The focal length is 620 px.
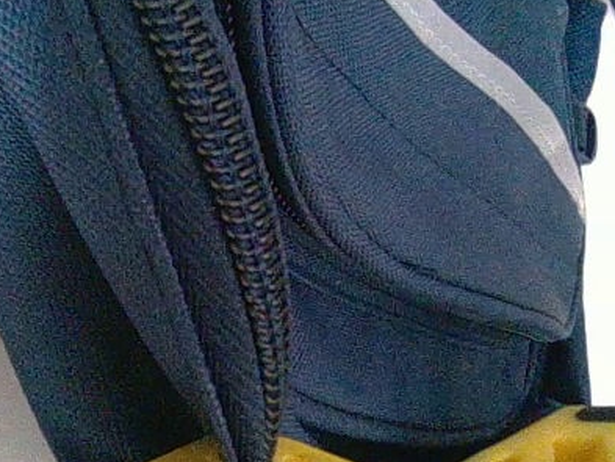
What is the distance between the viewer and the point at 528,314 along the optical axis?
0.630 feet

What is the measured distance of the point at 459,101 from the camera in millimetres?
157

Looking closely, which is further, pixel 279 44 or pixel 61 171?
pixel 279 44

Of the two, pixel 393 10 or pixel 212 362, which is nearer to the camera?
pixel 212 362

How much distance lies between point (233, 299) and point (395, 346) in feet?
0.281

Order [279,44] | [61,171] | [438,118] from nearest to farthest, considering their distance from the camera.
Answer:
[61,171]
[279,44]
[438,118]

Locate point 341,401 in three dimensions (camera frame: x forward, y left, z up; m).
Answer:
(0.139, -0.008, -0.038)

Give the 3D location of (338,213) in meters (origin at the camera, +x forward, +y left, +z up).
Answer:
(0.118, -0.006, 0.003)

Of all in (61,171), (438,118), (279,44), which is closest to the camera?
(61,171)

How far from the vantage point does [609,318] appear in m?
0.527

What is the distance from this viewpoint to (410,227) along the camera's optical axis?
0.463ft

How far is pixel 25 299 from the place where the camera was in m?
0.087

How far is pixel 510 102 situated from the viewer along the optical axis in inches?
7.07

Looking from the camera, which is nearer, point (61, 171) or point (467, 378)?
point (61, 171)

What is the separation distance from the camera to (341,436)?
14.0cm

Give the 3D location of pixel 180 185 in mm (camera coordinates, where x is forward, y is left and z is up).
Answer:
(71, 15, 5)

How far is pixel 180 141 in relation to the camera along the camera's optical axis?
0.070 meters

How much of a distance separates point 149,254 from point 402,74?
8.4cm

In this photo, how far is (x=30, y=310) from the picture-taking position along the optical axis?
0.088m

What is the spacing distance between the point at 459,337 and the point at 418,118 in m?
0.065

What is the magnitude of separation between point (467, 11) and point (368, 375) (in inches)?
3.59

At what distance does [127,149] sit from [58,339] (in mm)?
37

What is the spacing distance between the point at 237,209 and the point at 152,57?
2.0 cm
